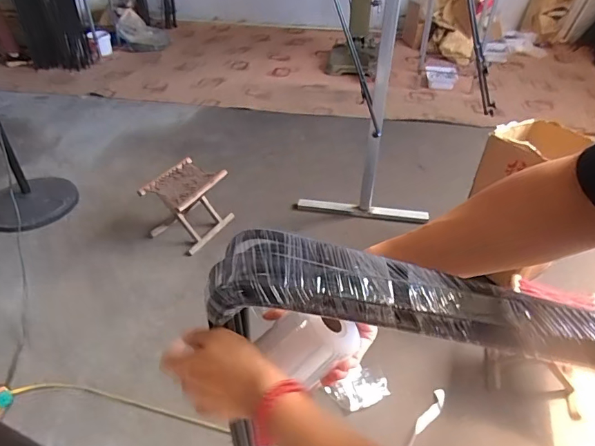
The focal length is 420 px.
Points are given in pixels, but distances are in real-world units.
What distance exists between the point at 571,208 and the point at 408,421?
1.09m

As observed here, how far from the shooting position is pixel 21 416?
1.19 metres

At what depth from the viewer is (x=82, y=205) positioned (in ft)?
6.40

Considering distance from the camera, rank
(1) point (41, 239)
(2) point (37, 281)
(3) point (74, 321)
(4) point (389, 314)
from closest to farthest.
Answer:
(4) point (389, 314), (3) point (74, 321), (2) point (37, 281), (1) point (41, 239)

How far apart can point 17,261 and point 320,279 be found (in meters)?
1.77

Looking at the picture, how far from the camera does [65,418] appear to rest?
3.912 feet

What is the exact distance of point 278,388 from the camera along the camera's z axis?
30.2 cm

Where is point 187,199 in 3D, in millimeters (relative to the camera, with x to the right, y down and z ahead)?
(-440, -95, 1693)

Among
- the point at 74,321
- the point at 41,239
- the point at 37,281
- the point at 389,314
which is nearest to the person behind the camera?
the point at 389,314

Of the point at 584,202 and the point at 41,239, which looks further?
the point at 41,239

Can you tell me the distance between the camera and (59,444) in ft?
3.67

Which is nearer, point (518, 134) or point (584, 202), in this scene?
point (584, 202)

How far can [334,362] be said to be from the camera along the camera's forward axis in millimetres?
378

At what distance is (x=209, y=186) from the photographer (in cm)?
175.9

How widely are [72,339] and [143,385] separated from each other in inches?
11.84

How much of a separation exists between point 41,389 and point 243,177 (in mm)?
1304

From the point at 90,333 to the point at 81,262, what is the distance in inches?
15.59

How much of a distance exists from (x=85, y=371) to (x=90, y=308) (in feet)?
0.86

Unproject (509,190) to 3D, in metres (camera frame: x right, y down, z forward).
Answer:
(0.172, -0.026, 0.345)

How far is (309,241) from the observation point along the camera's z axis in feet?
1.24

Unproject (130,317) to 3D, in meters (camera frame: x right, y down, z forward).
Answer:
(-0.566, 0.322, 1.436)

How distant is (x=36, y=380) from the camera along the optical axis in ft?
4.22

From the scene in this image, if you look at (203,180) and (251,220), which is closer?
(203,180)
